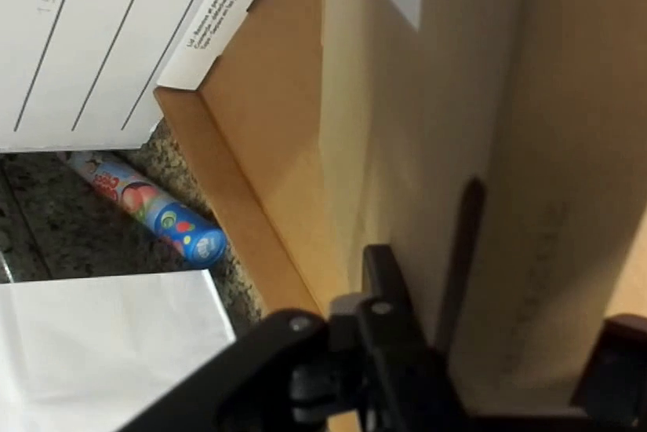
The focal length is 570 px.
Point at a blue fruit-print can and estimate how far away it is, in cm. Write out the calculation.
Pixel: (152, 213)
Opposite edges: (134, 217), (158, 185)
Size in the image = sqrt((158 - 134)^2 + (217 - 185)^2) = 40 px
Actual size ≈ 3.3 cm
Depth = focal length * actual size / size in the image = 570 * 3.3 / 40 = 47.0 cm
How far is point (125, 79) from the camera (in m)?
0.425
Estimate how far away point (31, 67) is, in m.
0.370
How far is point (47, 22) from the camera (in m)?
0.348
